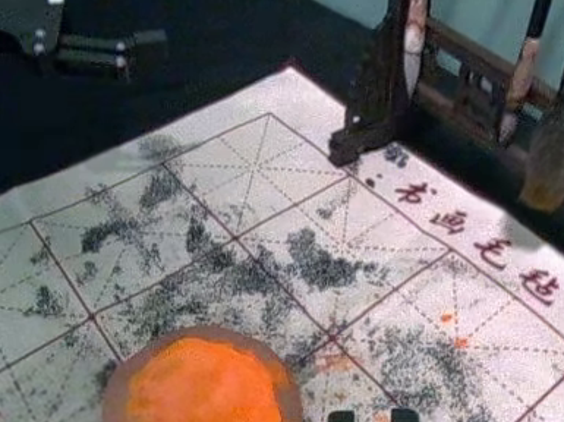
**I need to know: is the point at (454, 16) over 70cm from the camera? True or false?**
False

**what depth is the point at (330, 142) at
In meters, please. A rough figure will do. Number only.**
0.42

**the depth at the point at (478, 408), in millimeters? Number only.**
281

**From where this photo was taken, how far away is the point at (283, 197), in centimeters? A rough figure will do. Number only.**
41

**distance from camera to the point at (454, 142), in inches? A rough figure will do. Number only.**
17

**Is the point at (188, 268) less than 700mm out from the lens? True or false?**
True

